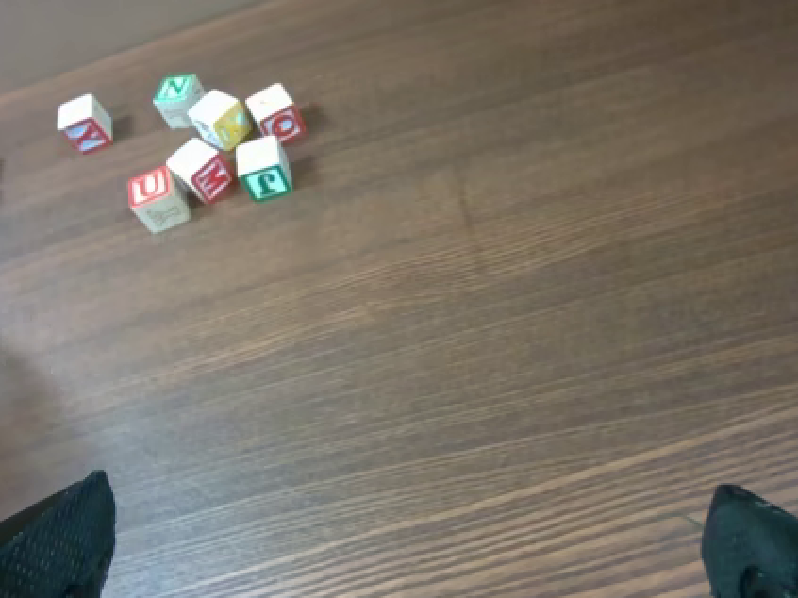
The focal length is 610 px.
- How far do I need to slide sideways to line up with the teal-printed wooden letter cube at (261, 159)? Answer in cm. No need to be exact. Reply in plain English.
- Measured sideways from the fingers, the position of the teal-printed wooden letter cube at (261, 159) is 10 cm to the left.
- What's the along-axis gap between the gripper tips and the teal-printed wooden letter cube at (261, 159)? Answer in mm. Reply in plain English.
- Projected onto the approach axis, the distance from the fingertips to the teal-printed wooden letter cube at (261, 159) comes to 346 mm.
